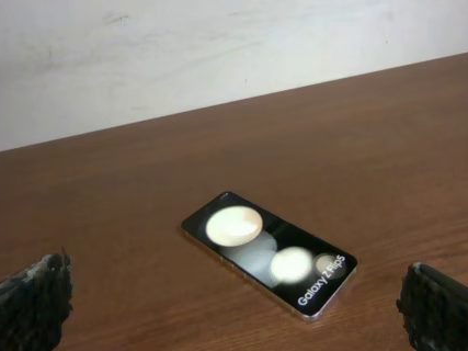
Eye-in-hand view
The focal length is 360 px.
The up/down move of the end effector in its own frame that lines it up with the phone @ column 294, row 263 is 14.5 centimetres down.
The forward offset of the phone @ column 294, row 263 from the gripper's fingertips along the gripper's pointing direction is 16.0 centimetres.
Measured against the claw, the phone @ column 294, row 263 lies right.
